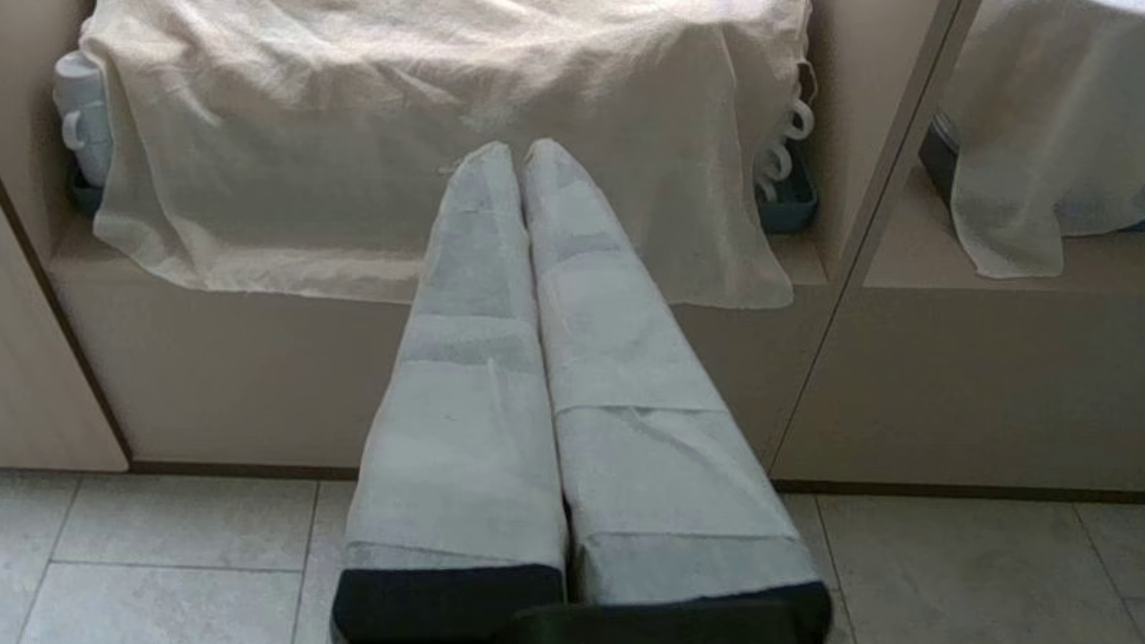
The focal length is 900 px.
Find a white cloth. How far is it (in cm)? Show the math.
Position in the image: (320, 53)
Endpoints: (111, 107), (788, 118)
Apparent size = √((788 - 111)² + (118 - 107)²) = 677 px
True size ≈ 67.2 cm
Depth = focal length · true size / apparent size = 900 · 67.2 / 677 = 89.3 cm
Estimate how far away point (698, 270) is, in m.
0.899
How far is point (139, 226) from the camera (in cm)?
93.8
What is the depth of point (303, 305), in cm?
95.4
